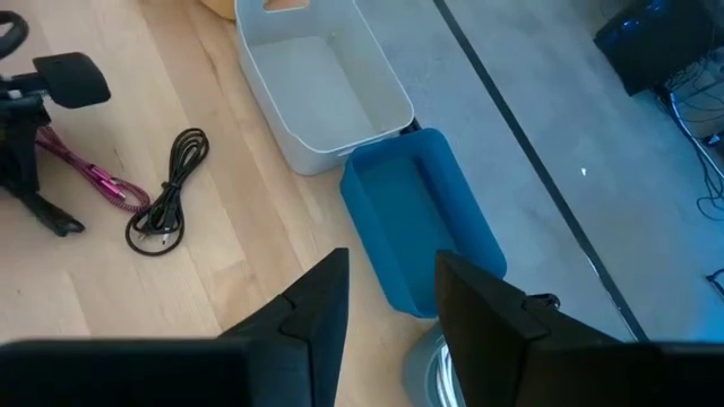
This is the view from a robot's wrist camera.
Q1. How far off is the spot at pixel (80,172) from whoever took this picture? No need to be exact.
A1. About 341 millimetres

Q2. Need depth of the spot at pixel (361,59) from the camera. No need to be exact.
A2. About 441 millimetres

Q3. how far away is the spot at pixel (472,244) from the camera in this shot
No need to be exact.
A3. About 429 millimetres

